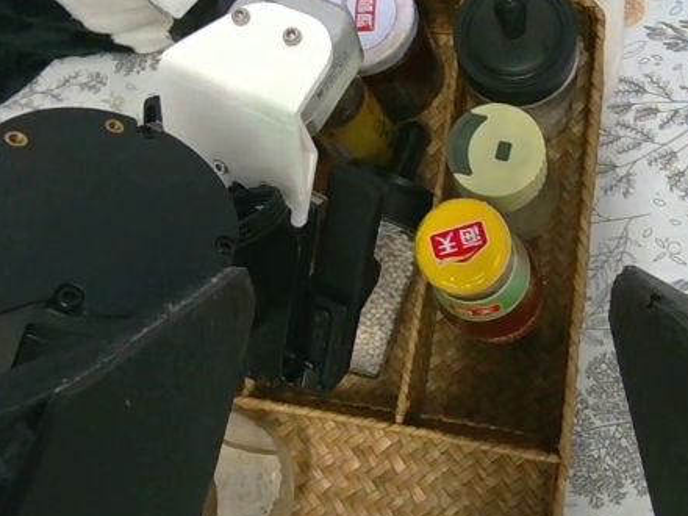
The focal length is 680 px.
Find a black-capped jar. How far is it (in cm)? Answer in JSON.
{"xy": [518, 30], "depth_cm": 32.1}
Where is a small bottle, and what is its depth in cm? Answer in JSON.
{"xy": [476, 265], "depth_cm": 24.9}
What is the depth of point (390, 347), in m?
0.385
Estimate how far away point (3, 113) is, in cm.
49.6
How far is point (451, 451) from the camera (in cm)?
39.3
